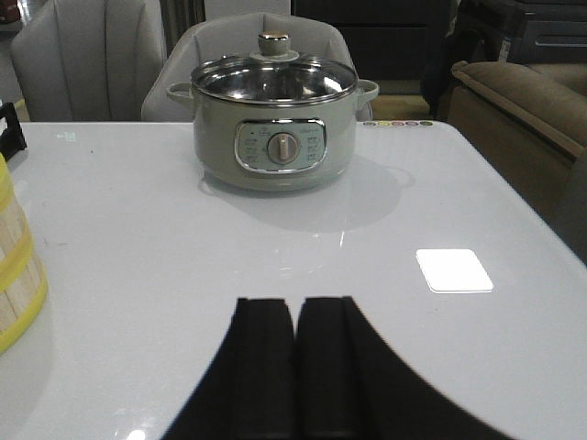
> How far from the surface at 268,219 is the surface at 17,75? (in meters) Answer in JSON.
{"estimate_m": 1.224}
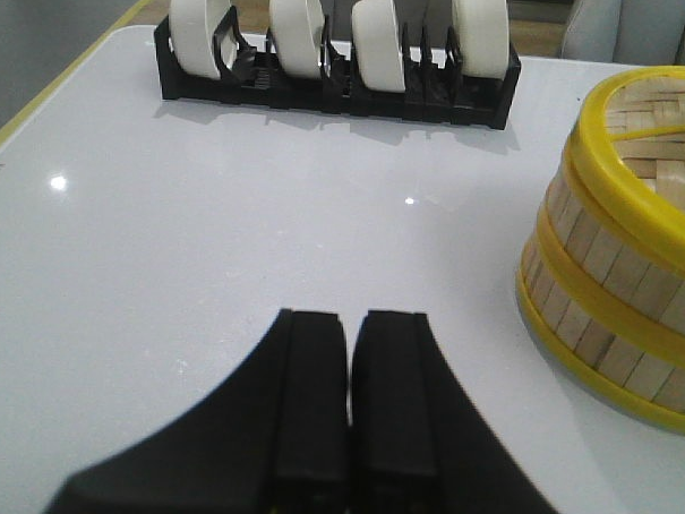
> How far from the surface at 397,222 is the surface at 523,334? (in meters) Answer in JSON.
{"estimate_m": 0.150}
